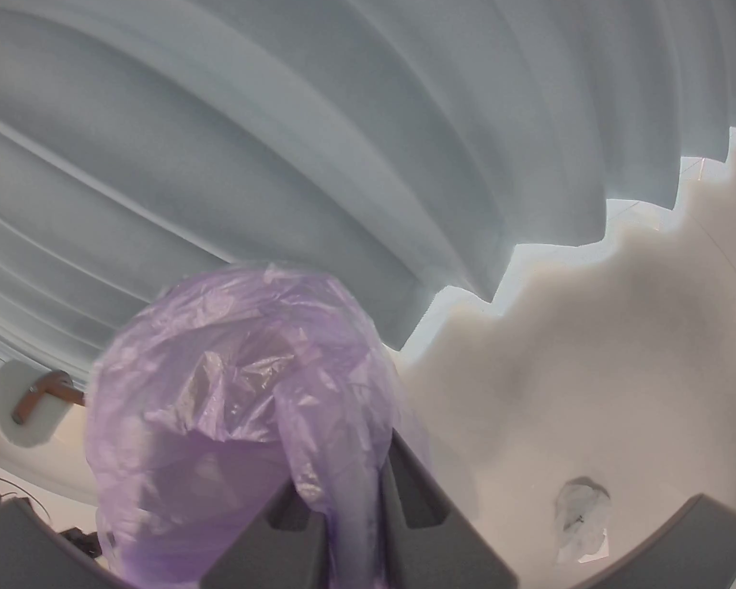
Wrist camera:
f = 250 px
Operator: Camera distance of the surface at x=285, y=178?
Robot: around 30 cm
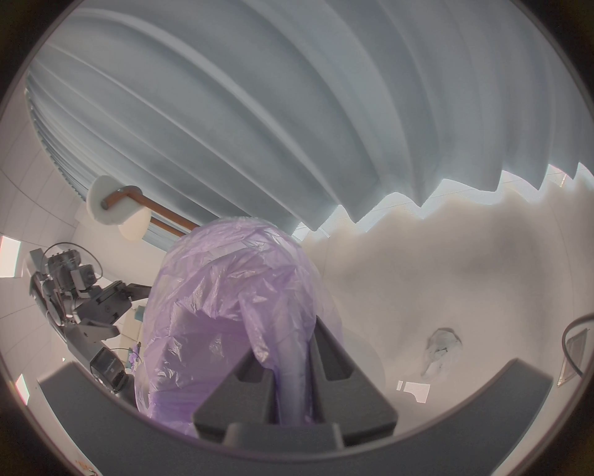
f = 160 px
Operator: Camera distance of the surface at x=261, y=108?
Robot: around 25 cm
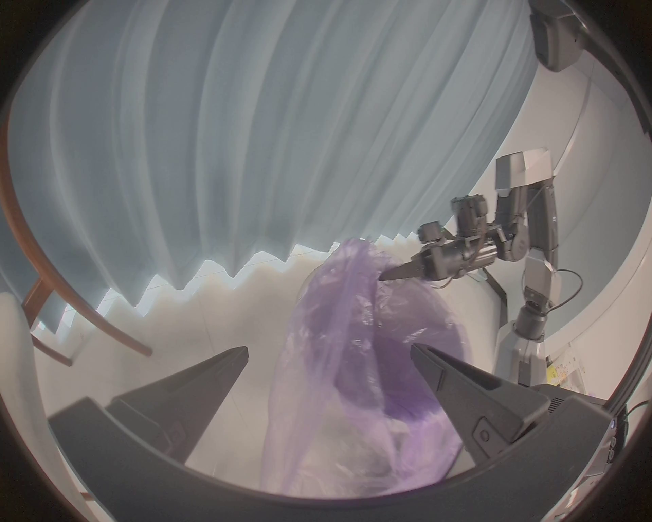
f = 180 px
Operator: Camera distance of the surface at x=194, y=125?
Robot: around 26 cm
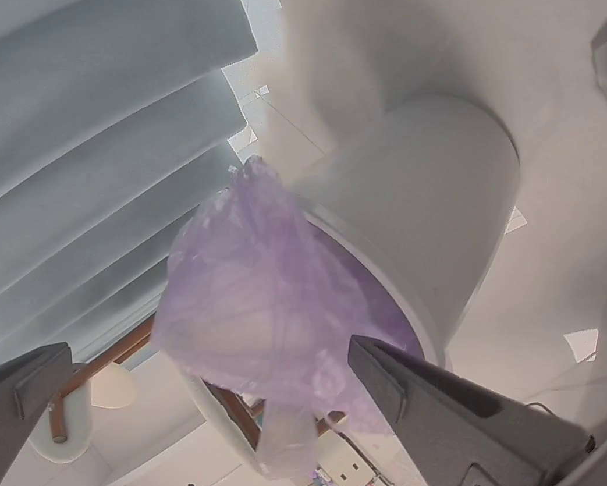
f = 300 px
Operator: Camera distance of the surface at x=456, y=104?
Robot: around 28 cm
